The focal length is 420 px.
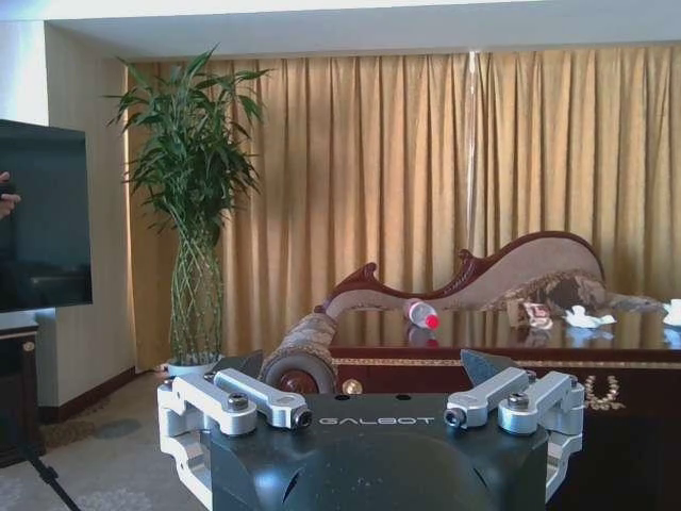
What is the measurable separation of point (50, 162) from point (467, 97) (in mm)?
2621

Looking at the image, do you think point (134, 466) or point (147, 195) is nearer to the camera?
point (134, 466)

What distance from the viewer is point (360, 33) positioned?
2536mm

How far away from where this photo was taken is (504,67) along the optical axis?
2.97 metres

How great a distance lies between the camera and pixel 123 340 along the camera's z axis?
10.034 feet

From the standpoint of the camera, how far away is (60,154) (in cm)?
219.9

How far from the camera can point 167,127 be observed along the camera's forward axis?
89.56 inches

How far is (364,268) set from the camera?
99.47 inches

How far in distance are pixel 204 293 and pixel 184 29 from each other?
5.110ft

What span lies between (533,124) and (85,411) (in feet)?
11.61

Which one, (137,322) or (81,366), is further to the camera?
(137,322)

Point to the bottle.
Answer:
[422, 313]

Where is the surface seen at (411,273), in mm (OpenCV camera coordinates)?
(505, 87, 3065)

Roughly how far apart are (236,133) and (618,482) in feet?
9.59

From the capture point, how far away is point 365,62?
9.838 ft

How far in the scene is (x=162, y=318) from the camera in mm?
3176

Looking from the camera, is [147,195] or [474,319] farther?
[147,195]

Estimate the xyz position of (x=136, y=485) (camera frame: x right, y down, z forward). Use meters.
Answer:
(-0.890, 0.975, 1.802)
